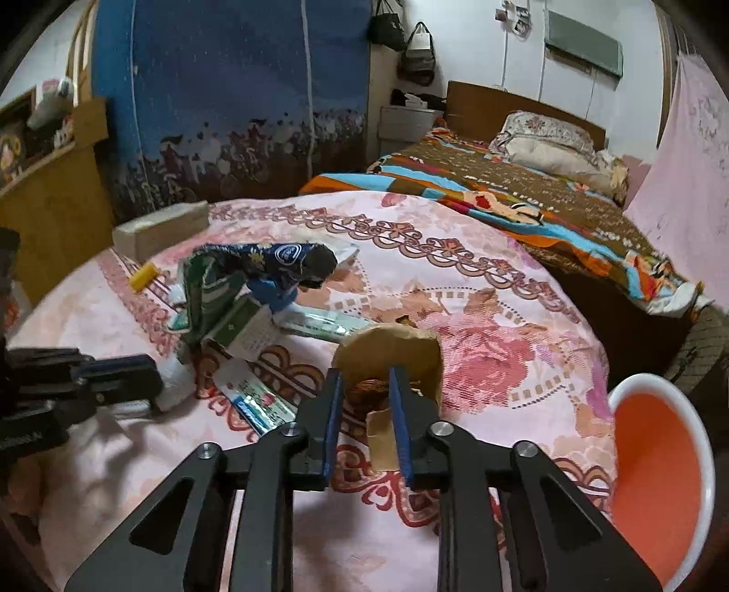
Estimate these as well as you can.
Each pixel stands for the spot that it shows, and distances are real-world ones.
From the point at 155,237 to the point at 223,240 it is 0.10 meters.
For the point at 345,439 versus the point at 415,282, closer to the camera is the point at 345,439.
Along the camera's viewing axis, the point at 155,237 is 0.26 meters out.
The actual distance between the point at 503,213 and the point at 185,100 is close to 0.99 meters.
Relative to the camera, the point at 185,100 sits at a depth of 0.54 meters.
